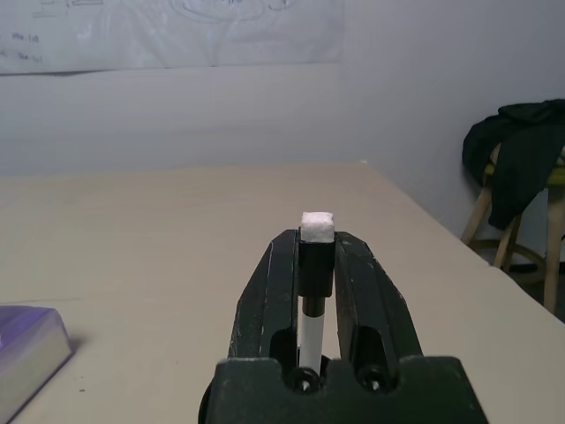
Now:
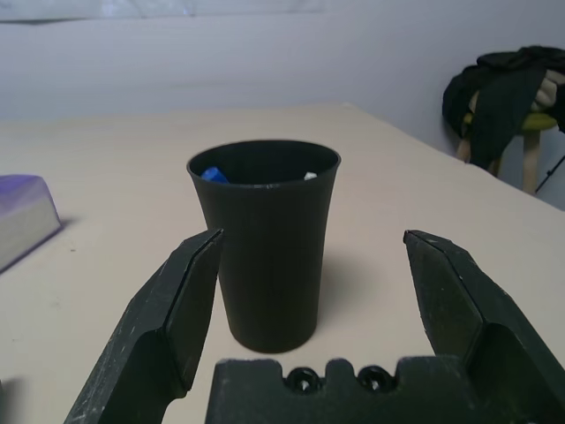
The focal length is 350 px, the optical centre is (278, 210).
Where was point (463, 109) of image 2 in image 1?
[484, 160]
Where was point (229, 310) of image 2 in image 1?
out of view
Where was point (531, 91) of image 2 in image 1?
[555, 147]
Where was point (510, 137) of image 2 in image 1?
[534, 193]
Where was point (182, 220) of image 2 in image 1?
[194, 347]
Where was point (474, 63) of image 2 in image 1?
[496, 113]
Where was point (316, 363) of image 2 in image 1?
out of view
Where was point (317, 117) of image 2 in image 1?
[334, 180]
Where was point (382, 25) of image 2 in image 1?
[402, 74]
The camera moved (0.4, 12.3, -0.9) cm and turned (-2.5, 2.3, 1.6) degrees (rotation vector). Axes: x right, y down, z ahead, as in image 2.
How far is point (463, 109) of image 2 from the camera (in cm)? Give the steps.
Same point in image 1: (484, 160)
Lens distortion: small
Without the rotation = (484, 160) rotated by (2.5, -2.3, -1.6) degrees = (465, 140)
Disparity in y = 140 - 109 = 31 px
Pixels from centre = 140 - 210 = -70 px
Depth = (focal length * move down - pixels from centre * move ahead) / disparity = (350 * 12.3 - (-70) * (-0.9)) / 31 = (4305 - 63) / 31 = 4242 / 31 = 136.8 cm
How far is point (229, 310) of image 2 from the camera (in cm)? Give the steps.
Same point in image 1: out of view, so can't triangulate
Depth by eye: about 21.5 cm
